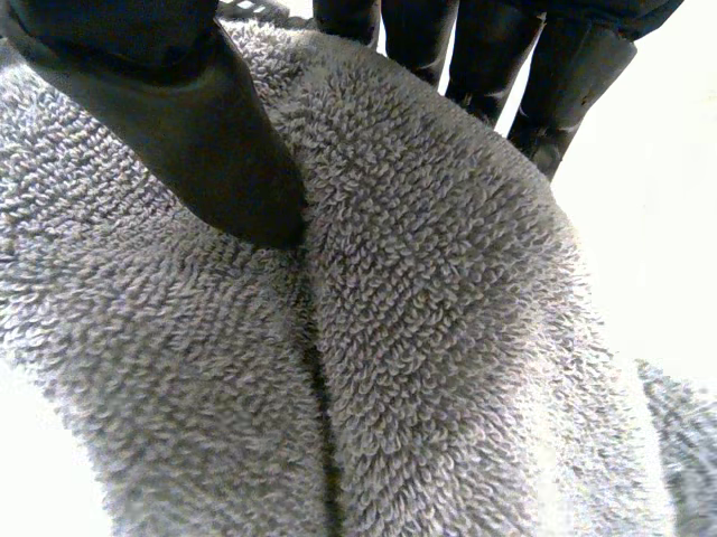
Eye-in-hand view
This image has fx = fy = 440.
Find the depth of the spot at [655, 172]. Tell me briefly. The camera is 59.0 centimeters from the spot at [655, 172].
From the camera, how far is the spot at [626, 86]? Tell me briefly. 60.8 centimeters from the camera.
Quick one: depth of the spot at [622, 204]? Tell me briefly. Around 62.4 centimeters.
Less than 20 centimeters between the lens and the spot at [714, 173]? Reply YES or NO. NO
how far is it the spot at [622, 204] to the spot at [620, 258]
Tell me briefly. Best guess: 7.9 centimeters.
